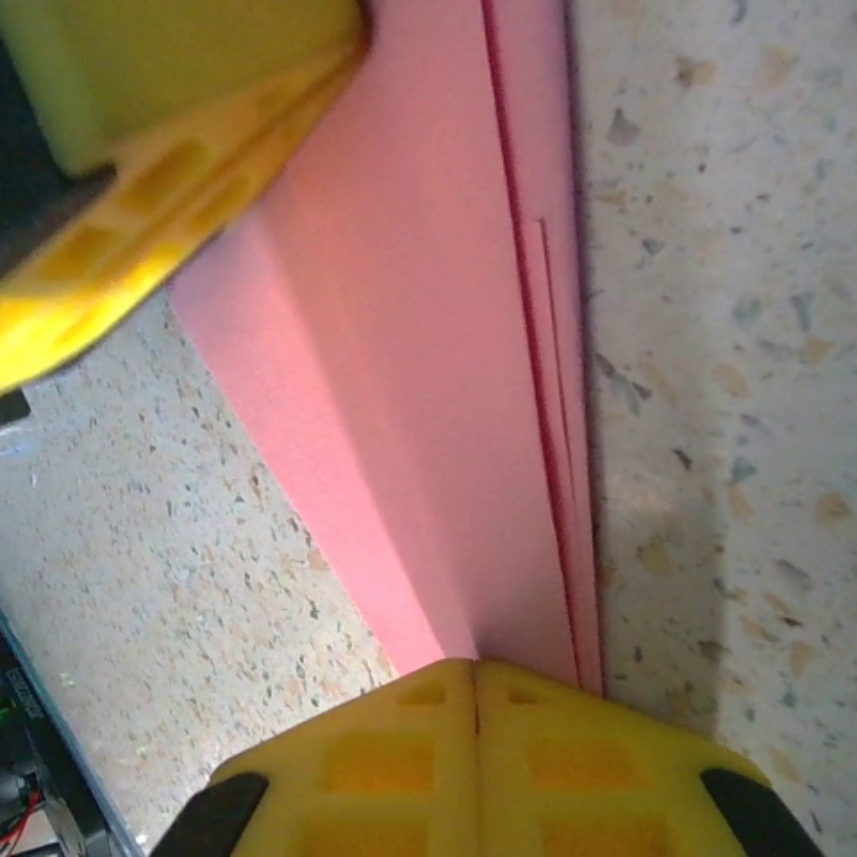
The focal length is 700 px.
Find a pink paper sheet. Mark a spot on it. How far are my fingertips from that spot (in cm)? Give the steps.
Where the fingertips would meet: at (484, 695), depth: about 9.3 cm
Pink paper sheet: at (382, 322), depth: about 9.0 cm
Forward = object depth - fingertip depth = 9.0 - 9.3 = -0.3 cm
Right of the fingertips: about -1.3 cm
Down from the fingertips: about -4.9 cm
Total distance = sqrt(forward^2 + right^2 + down^2) = sqrt((-0.3)^2 + (-1.3)^2 + (-4.9)^2) = 5.1 cm
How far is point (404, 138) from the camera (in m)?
0.078
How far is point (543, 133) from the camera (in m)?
0.065
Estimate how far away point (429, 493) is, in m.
0.092
